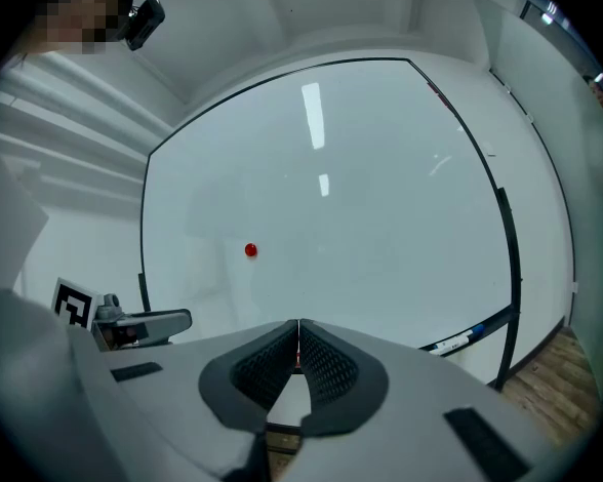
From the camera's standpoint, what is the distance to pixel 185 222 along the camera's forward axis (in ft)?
1.356

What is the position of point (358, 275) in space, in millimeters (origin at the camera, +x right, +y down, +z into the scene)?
(114, 69, 295)

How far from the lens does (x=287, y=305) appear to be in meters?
0.321

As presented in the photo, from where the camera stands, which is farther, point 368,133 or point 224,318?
point 224,318

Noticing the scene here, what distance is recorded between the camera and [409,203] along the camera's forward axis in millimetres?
284

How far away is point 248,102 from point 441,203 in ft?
2.100

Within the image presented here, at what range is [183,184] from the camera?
431 millimetres

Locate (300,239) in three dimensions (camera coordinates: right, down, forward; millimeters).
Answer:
(-1, -3, 328)

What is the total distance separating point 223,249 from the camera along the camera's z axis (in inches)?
14.58

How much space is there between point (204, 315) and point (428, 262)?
1.861 feet

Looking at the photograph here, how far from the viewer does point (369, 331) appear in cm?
27.7

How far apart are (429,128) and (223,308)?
28.15 inches

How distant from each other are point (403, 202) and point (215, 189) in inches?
18.68

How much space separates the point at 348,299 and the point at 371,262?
0.295 ft

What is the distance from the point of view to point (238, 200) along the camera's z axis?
0.373 m

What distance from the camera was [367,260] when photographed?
0.294 metres

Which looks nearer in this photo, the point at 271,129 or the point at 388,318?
the point at 388,318

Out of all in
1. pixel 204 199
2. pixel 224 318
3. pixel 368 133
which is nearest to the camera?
pixel 368 133

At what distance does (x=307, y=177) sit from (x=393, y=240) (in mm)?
230

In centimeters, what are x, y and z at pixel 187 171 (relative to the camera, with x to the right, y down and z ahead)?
(-39.1, -23.7, 43.3)

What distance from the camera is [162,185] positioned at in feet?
1.519

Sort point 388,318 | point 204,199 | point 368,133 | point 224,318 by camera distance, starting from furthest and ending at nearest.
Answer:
point 204,199
point 224,318
point 368,133
point 388,318

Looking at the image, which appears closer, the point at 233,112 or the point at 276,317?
the point at 276,317
